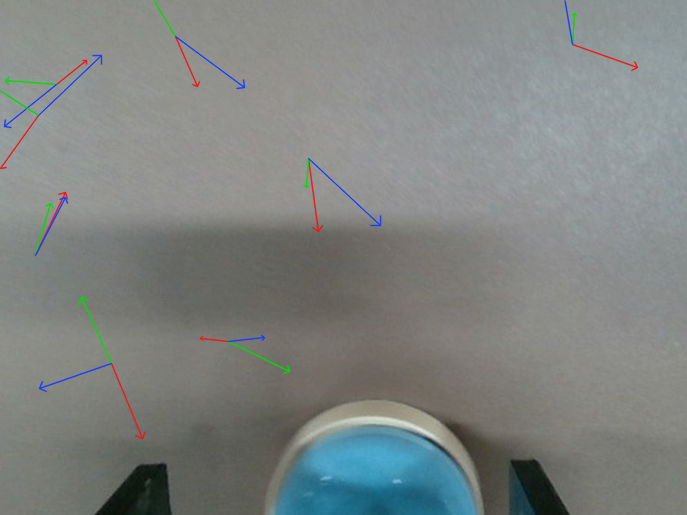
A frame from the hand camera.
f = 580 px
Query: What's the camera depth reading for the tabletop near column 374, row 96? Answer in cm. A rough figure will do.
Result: Roughly 16cm from the viewpoint.
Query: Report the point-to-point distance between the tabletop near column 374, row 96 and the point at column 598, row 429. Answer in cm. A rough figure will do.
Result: 12cm
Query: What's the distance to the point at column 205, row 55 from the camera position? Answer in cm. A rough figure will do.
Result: Estimated at 17cm.
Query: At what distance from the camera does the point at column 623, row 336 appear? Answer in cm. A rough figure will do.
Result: About 16cm from the camera.
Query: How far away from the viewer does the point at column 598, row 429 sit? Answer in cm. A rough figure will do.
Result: Around 16cm.
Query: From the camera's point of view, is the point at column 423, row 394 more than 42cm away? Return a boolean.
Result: False
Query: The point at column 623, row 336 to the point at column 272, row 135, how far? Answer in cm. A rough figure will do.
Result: Roughly 12cm.
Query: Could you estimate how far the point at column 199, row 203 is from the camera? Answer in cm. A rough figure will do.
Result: It's 18cm away.
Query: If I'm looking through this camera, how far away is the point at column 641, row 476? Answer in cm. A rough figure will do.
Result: Maybe 16cm.
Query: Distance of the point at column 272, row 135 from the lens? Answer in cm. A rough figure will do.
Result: It's roughly 17cm from the lens.
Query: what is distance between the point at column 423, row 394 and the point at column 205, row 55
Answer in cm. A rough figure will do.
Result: Approximately 12cm.
